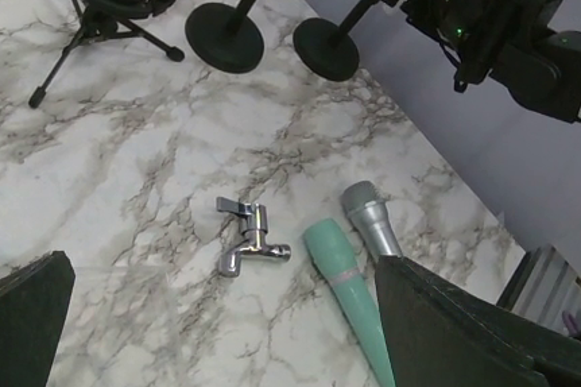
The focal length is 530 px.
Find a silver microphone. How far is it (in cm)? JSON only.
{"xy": [367, 211], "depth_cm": 62.9}
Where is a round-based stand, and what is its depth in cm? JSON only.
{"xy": [333, 62], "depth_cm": 76.8}
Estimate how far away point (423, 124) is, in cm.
84.5
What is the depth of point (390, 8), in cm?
59.9
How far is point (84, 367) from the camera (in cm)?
44.6
